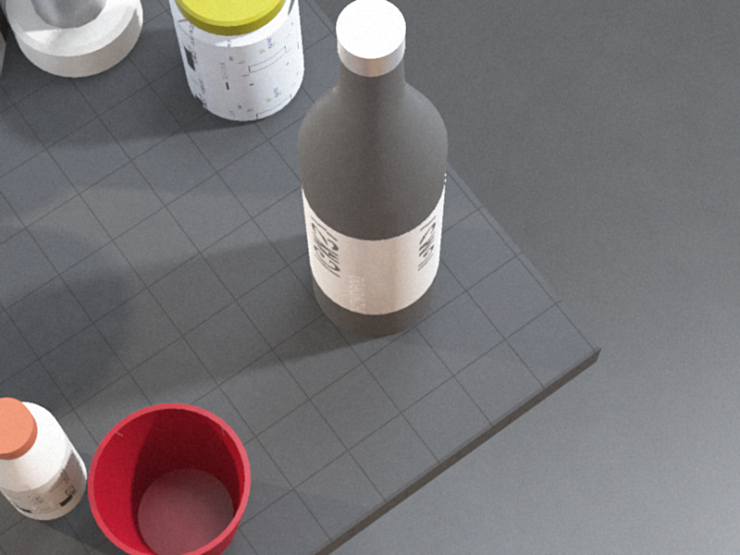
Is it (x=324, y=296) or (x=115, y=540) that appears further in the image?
(x=324, y=296)

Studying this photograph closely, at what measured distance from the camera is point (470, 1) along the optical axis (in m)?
2.022

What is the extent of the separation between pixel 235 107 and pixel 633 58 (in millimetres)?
1072

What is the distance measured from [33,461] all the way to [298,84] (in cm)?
30.9

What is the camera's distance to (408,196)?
805 millimetres

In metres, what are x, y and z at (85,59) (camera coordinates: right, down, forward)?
(-0.179, -0.137, 1.024)

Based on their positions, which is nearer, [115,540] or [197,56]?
[115,540]

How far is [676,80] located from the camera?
1.979 m

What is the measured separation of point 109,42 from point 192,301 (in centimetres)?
17.4

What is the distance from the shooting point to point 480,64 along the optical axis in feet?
6.528

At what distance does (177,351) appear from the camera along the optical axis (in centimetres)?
97.8

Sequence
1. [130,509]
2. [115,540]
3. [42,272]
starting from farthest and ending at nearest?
1. [42,272]
2. [130,509]
3. [115,540]

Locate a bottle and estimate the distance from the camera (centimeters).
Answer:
(38, 462), 86.1 centimeters

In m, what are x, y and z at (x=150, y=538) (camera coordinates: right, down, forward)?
(-0.126, 0.150, 0.932)

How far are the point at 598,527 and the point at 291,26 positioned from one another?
37.99 inches

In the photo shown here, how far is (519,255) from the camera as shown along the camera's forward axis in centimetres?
99.9

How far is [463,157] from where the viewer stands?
1.944 metres

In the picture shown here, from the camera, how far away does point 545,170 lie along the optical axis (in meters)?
1.936
